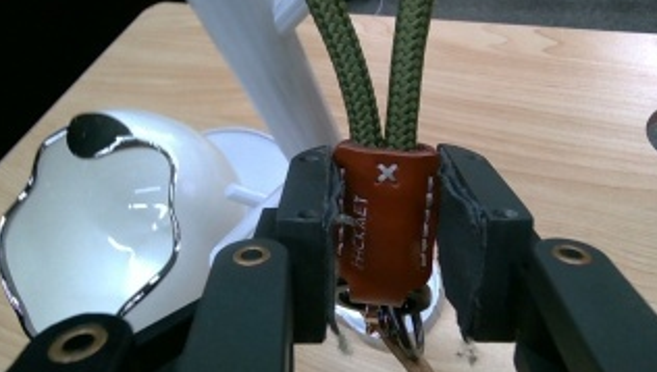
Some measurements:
i need the depth for the point at 506,17
Measure in centimetres. No need to be exact.
Around 124 cm
i need the depth for the point at 104,258
Measure in centimetres. No need to be exact.
Around 29 cm
i need the depth for the point at 479,111
Measure in centimetres. No need to be exact.
Around 31 cm
